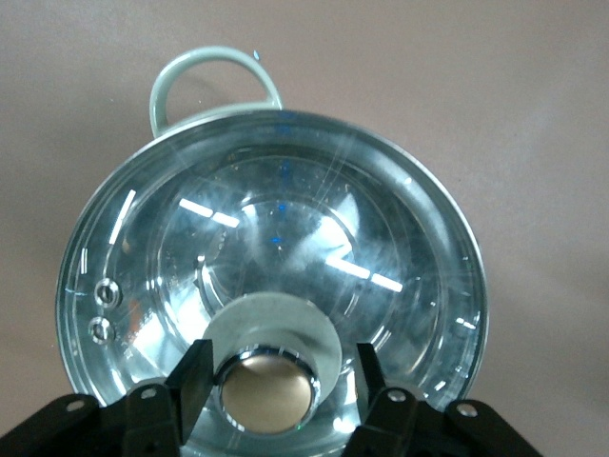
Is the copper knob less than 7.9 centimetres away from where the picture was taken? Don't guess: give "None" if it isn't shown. nope
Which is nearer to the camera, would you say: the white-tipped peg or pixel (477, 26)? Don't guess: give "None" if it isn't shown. None
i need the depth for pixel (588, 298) 35.2 centimetres
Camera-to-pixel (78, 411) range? 10.1 centimetres
